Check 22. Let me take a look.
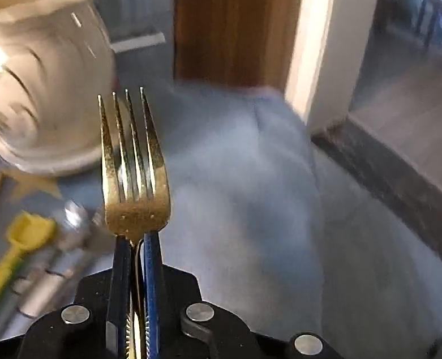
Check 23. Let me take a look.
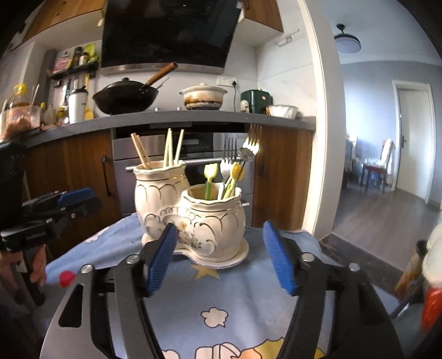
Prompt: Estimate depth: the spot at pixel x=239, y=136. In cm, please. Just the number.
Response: 70.7

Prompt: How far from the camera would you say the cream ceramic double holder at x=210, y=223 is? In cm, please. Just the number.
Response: 20.3

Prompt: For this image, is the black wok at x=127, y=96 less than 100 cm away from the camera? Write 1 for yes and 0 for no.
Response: 1

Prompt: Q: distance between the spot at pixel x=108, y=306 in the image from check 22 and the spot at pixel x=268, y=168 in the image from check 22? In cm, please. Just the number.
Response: 17.3

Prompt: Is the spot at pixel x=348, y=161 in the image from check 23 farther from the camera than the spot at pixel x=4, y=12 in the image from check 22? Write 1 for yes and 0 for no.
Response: 1

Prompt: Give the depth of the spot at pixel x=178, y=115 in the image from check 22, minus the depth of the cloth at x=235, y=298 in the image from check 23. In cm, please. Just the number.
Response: 8.9

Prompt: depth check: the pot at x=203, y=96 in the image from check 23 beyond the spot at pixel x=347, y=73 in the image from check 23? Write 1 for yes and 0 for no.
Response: 0

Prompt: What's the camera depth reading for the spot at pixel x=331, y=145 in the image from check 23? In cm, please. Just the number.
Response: 84.2

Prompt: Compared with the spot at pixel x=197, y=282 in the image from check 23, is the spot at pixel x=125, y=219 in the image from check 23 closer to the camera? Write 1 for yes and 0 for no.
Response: 0

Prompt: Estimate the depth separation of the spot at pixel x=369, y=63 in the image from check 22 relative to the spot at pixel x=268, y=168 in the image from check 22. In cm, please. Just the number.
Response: 152.0

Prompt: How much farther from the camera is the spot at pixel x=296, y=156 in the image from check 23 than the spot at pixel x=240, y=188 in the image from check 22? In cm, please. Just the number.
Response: 65.5

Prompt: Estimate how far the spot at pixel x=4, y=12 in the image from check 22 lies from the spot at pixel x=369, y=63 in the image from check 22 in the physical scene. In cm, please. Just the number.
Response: 196.8

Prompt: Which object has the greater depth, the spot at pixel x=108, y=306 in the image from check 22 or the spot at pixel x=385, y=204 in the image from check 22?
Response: spot at pixel x=385, y=204 in the image from check 22

